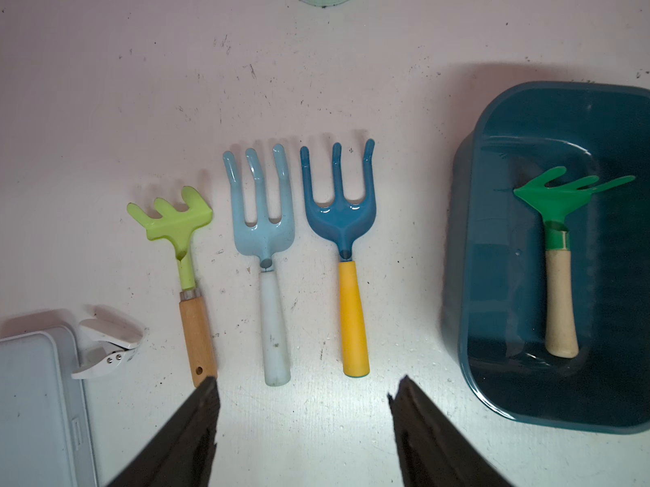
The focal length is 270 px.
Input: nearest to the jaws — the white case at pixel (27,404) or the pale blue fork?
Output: the pale blue fork
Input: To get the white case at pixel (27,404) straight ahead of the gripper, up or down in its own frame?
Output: down
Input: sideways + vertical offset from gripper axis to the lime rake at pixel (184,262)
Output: 0.120 m left; 0.054 m down
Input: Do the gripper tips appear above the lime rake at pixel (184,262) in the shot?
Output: no
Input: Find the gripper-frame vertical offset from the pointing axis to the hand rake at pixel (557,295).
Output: 0.066 m down
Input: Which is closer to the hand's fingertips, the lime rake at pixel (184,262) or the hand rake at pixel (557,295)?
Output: the lime rake
